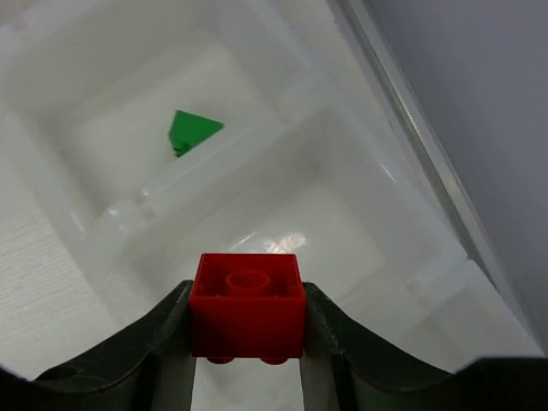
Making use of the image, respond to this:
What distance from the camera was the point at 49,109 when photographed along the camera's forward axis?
28.8cm

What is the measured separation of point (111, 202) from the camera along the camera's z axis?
29.9 cm

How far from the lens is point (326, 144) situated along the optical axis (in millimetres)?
275

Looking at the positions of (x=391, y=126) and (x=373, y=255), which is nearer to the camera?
(x=373, y=255)

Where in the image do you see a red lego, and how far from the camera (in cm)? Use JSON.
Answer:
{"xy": [248, 304], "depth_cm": 11.7}

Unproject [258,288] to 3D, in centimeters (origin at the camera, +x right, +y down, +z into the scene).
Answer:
(-0.4, 2.3, 12.4)

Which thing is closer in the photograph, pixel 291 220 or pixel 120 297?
pixel 120 297

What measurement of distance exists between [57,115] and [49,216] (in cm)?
8.0

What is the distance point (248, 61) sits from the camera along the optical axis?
12.07 inches

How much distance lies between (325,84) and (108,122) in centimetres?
15.9

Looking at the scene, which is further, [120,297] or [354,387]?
[120,297]

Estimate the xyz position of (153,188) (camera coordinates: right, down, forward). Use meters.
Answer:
(-0.063, -0.009, 0.228)

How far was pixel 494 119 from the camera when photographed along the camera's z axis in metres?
0.30

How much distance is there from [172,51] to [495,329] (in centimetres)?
27.0

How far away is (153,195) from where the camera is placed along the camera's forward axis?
0.745 feet

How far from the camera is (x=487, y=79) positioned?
0.965ft

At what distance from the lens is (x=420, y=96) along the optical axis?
362mm

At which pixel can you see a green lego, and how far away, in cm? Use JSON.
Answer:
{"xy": [192, 130], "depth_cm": 27.8}

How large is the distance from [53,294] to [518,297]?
13.27 inches
